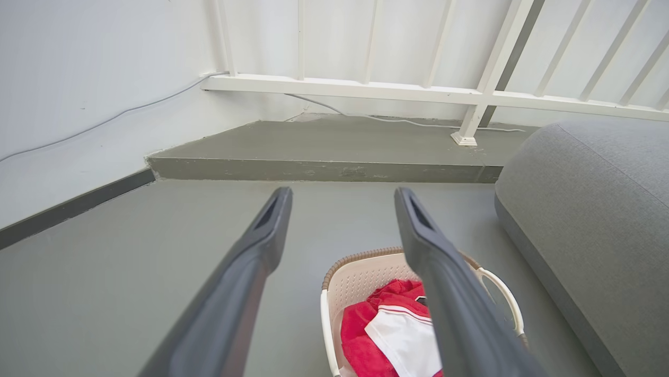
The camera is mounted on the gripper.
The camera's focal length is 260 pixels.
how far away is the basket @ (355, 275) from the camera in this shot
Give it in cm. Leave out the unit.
46.9
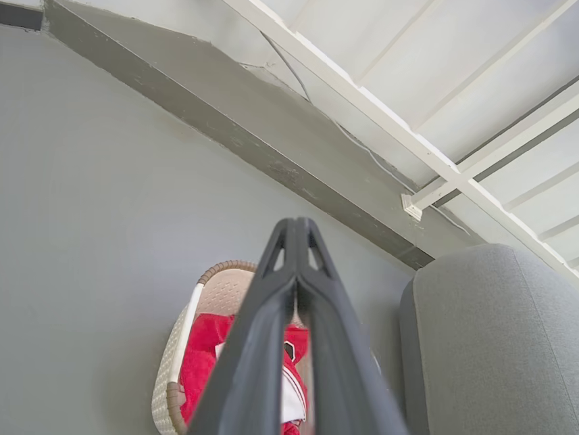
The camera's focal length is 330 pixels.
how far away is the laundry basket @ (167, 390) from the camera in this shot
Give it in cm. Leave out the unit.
32.1
